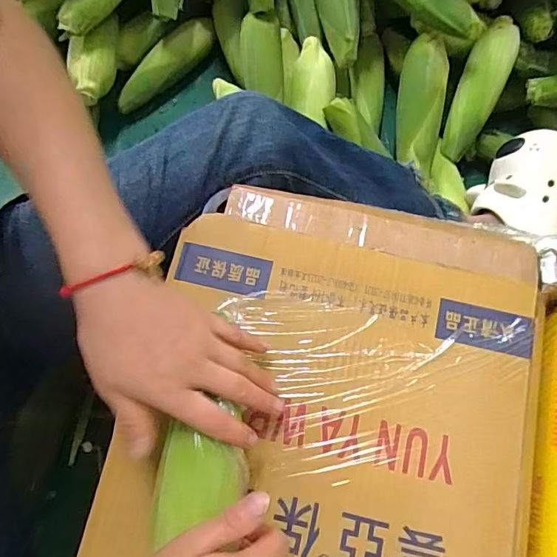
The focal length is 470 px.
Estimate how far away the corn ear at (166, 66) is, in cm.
78.8
